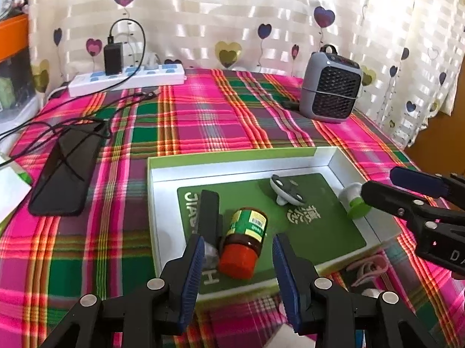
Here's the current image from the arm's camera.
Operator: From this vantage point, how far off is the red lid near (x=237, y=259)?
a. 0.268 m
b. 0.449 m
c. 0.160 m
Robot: c
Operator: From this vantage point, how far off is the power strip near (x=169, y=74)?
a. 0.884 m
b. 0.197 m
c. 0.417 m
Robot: c
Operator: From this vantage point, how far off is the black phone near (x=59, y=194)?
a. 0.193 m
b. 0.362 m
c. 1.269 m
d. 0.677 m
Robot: a
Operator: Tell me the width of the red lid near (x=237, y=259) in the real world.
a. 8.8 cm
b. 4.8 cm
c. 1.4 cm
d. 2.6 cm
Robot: d
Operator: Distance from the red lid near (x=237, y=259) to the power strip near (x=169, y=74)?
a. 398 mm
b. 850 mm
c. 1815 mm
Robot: a
